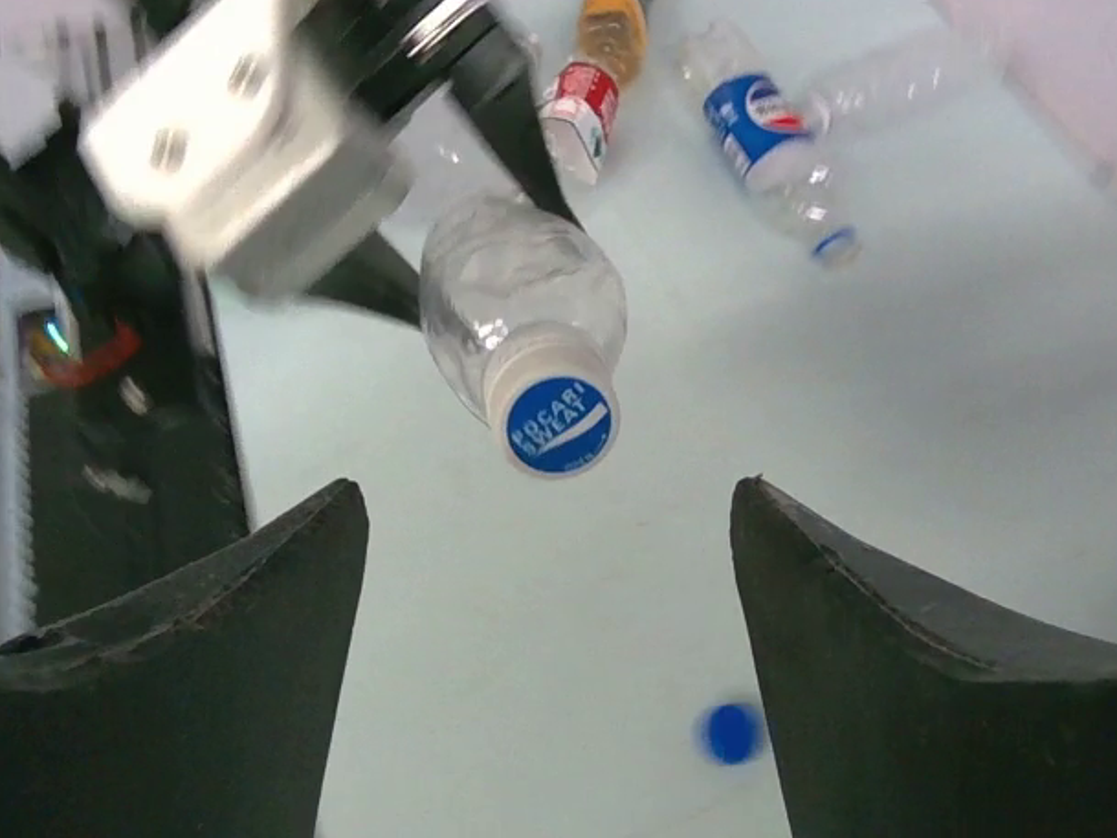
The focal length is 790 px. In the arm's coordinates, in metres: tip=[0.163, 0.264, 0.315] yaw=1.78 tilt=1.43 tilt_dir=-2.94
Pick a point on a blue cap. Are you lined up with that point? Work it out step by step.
Blue cap: pixel (558, 420)
Where the gripper would land if lowered vertically: (507, 738)
Error right in the picture: about 0.005 m
Error up in the picture: about 0.027 m
Picture right, in the arm's axes = (cos(yaw), sin(yaw)) = (cos(1.78), sin(1.78)) = (-0.208, 0.978)
Picture up, in the arm's axes = (-sin(yaw), cos(yaw)) = (-0.978, -0.208)
Move = error right * picture right + error up * picture up = 0.005 * (-0.208, 0.978) + 0.027 * (-0.978, -0.208) = (-0.027, -0.001) m
New position = tip + move = (0.163, 0.264) + (-0.027, -0.001) = (0.136, 0.263) m
Distance to move = sqrt((-0.027)^2 + (-0.001)^2) = 0.027 m
Lined up (within 0.02 m)? 0.027 >= 0.02, so no
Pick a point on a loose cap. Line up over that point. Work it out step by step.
Loose cap: pixel (725, 732)
Where the gripper would land if lowered vertically: (507, 738)
Error right in the picture: about 0.114 m
Error up in the picture: about 0.003 m
Picture right, in the arm's axes = (cos(yaw), sin(yaw)) = (cos(1.78), sin(1.78)) = (-0.208, 0.978)
Picture up, in the arm's axes = (-sin(yaw), cos(yaw)) = (-0.978, -0.208)
Move = error right * picture right + error up * picture up = 0.114 * (-0.208, 0.978) + 0.003 * (-0.978, -0.208) = (-0.027, 0.111) m
New position = tip + move = (0.163, 0.264) + (-0.027, 0.111) = (0.136, 0.375) m
Distance to move = sqrt((-0.027)^2 + 0.111^2) = 0.114 m
Lined up before moving (within 0.02 m)? 0.114 >= 0.02, so no
